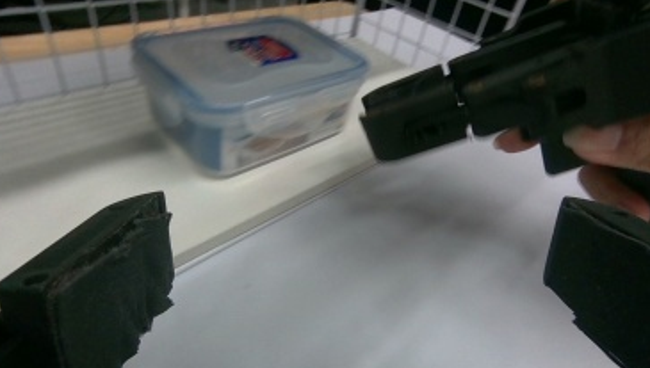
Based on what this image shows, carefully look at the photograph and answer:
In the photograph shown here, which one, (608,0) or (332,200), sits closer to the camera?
(608,0)

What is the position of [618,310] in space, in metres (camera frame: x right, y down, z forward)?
(0.056, 0.024, 0.073)

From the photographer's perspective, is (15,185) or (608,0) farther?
(15,185)

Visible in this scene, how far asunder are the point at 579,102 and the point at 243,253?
160mm

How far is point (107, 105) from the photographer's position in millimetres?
255

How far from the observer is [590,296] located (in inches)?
3.10

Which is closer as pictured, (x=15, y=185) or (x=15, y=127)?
(x=15, y=185)

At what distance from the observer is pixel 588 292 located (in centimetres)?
7.9

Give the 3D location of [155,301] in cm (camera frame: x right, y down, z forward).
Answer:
(-3.6, 2.5, 8.1)

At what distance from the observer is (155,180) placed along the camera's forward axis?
0.690 ft

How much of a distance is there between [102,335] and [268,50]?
198mm

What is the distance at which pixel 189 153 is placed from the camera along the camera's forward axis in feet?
0.708

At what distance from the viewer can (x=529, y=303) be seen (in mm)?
208

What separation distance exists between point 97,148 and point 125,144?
0.049 feet

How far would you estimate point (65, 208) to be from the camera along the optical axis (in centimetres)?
18.5

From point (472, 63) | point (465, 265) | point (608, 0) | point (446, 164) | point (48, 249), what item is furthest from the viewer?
point (446, 164)

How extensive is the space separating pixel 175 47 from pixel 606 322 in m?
0.223

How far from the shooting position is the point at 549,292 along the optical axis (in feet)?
0.709

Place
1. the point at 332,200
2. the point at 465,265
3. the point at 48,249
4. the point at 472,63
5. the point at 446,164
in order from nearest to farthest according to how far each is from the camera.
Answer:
1. the point at 48,249
2. the point at 472,63
3. the point at 465,265
4. the point at 332,200
5. the point at 446,164

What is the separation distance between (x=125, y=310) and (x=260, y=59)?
0.180 meters

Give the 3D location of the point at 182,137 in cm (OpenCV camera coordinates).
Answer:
(-7.8, -2.5, 21.1)

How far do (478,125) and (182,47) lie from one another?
164 millimetres

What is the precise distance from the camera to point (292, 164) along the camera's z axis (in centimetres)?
24.1
